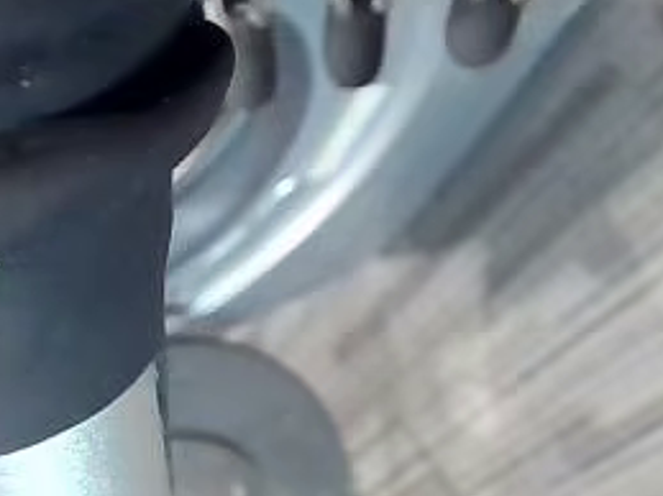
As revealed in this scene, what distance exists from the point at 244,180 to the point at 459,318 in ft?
1.313

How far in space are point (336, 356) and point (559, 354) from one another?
1.106 ft

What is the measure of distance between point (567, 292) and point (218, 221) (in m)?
0.372

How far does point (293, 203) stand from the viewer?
0.583m

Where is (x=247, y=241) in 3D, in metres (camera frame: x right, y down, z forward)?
(-0.064, -0.006, 0.592)

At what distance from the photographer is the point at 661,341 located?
0.714 m

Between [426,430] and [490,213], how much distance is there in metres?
0.321

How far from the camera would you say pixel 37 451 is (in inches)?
3.75

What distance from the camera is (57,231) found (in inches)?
2.95

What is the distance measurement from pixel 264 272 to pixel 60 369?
1.744ft

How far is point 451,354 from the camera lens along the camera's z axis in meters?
0.900

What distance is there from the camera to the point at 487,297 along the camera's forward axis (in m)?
0.836

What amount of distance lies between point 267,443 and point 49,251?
0.634m

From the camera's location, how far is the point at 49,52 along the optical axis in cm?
6.4

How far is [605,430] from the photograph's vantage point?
794 millimetres

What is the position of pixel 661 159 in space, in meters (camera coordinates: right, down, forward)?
(0.279, -0.075, 0.647)

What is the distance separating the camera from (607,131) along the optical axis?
66.9cm

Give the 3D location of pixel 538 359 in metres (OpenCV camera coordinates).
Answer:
(0.215, 0.113, 0.819)
